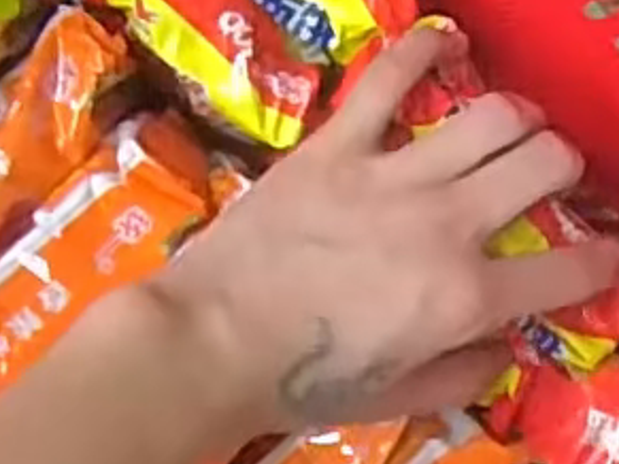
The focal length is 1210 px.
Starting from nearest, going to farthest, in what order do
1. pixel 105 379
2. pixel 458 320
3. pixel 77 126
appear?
pixel 105 379 < pixel 458 320 < pixel 77 126

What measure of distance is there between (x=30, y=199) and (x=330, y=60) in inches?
4.64

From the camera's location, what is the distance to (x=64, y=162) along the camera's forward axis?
0.430 meters

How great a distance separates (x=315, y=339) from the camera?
0.365 metres

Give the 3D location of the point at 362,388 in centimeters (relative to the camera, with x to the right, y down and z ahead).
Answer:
(1.7, 4.9, 38.3)

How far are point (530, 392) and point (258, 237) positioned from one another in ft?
0.428

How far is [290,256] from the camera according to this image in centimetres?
37.6

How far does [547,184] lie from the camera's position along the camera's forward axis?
38.6cm

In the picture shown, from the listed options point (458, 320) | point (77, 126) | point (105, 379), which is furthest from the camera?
point (77, 126)

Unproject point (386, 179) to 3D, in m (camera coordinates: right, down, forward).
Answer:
(0.025, -0.017, 0.387)

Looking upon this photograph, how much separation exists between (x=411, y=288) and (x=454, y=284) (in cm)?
1.3

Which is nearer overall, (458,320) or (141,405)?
(141,405)

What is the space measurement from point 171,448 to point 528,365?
0.167 m

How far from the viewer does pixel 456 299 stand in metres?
0.370

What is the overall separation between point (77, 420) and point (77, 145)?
0.467 feet

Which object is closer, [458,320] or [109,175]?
[458,320]

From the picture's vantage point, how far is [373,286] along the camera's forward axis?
369mm

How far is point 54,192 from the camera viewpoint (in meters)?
0.431

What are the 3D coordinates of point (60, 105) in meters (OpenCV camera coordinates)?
(-0.087, -0.044, 0.427)

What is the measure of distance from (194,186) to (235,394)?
0.105 m

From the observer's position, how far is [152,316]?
35.0cm

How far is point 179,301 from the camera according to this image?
1.188 feet
